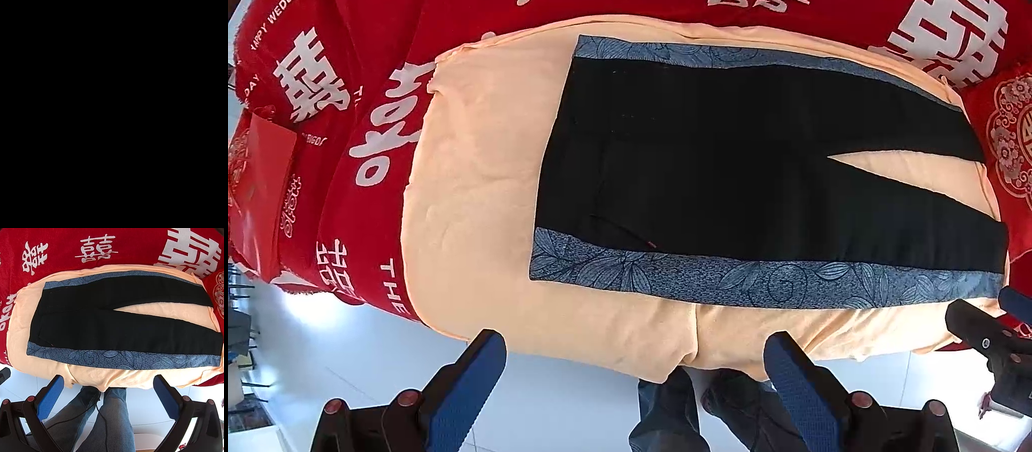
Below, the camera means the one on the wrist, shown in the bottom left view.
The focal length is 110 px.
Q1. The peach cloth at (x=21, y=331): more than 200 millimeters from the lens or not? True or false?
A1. true

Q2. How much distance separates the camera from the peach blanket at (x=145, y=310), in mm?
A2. Approximately 352 millimeters.

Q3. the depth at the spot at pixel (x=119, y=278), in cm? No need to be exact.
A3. It's roughly 39 centimeters from the lens.

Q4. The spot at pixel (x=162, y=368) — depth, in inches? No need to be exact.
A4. The spot at pixel (x=162, y=368) sits about 12 inches away.

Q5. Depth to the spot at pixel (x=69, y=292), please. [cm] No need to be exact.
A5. The spot at pixel (x=69, y=292) sits about 40 centimeters away.

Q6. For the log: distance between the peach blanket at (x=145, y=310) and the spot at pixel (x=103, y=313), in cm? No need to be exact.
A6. Just about 15 centimeters.

